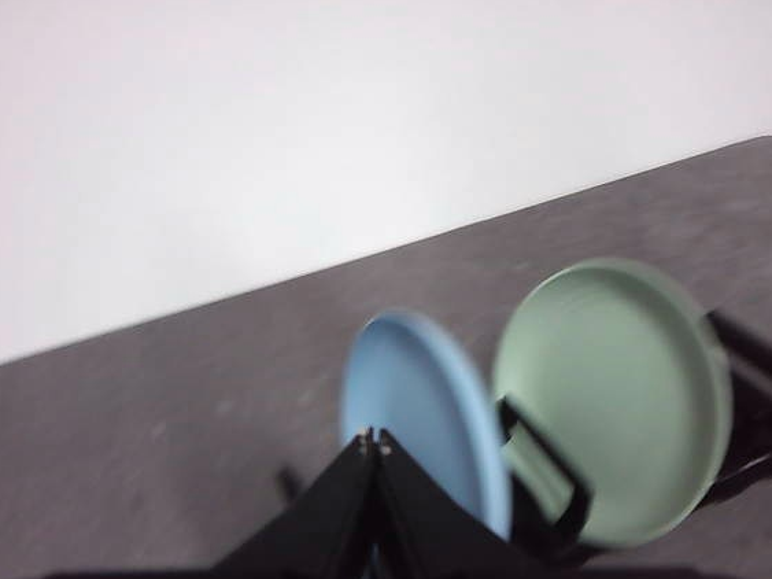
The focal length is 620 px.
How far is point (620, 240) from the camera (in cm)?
76.9
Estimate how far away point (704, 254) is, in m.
0.725
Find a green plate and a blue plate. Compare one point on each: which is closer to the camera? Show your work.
Green plate: pixel (612, 358), depth ≈ 47.6 cm
Blue plate: pixel (413, 386), depth ≈ 42.6 cm
Depths: 42.6 < 47.6
Closer to the camera: blue plate
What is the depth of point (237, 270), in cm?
77.3
